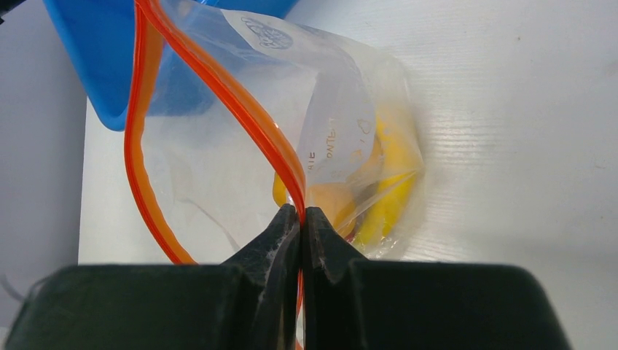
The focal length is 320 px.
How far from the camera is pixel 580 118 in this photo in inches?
10.20

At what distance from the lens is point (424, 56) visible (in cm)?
31.7

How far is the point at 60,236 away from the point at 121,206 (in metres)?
0.204

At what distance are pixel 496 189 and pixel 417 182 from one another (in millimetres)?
70

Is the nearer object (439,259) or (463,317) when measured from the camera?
(463,317)

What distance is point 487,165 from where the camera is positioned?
0.290 m

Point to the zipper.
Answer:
(241, 117)

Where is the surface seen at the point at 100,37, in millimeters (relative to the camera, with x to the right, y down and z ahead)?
(-291, -192, 438)

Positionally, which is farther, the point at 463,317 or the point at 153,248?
the point at 153,248

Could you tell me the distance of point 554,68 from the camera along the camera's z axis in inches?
10.54

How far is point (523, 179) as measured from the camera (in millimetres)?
277

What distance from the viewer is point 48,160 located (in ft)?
1.954

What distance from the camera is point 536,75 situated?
27.3cm

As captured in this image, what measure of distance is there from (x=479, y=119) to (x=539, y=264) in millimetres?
138

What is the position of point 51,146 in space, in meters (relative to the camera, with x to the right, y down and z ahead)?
(-0.490, -0.051, 0.596)

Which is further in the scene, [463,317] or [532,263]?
[532,263]

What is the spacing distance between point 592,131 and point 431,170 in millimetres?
129

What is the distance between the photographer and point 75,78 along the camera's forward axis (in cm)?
61.5
